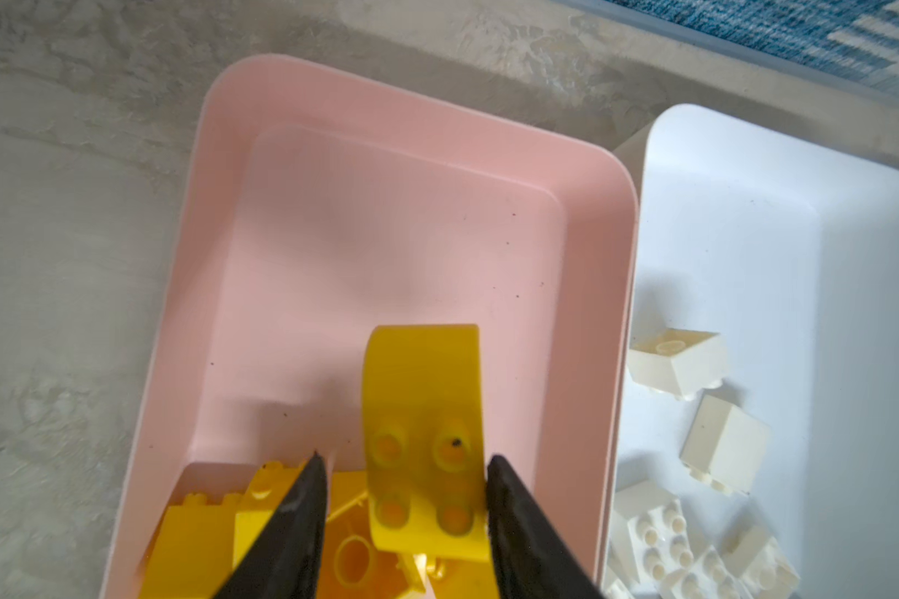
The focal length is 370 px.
Taken left-right from the claw, the yellow lego at pixel column 424, row 472 is located 0.5 cm to the right.
From the hand camera's perspective, the yellow lego at pixel column 424, row 472 is offset from the gripper centerline by 0.7 cm up.
